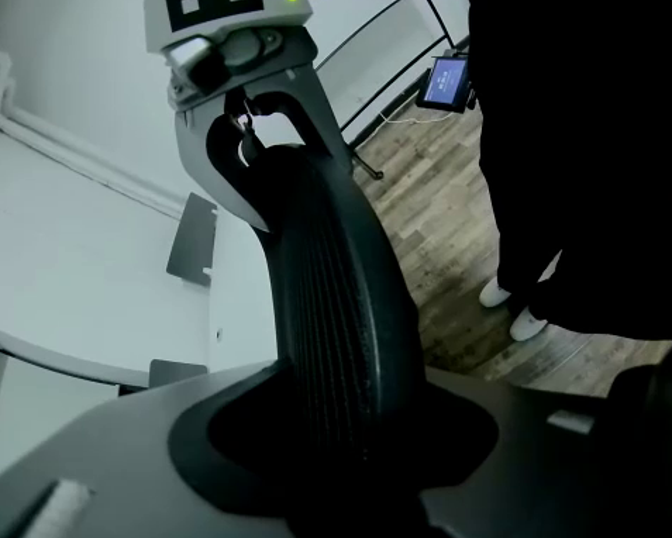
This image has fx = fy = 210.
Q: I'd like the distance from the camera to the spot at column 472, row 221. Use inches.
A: 42.3
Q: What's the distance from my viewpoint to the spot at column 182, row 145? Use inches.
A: 4.8
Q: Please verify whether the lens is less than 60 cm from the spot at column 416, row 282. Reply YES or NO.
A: NO.
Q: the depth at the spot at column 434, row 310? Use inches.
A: 44.2
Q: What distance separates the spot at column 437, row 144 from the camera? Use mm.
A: 1330
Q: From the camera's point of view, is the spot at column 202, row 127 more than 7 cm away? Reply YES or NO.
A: YES.
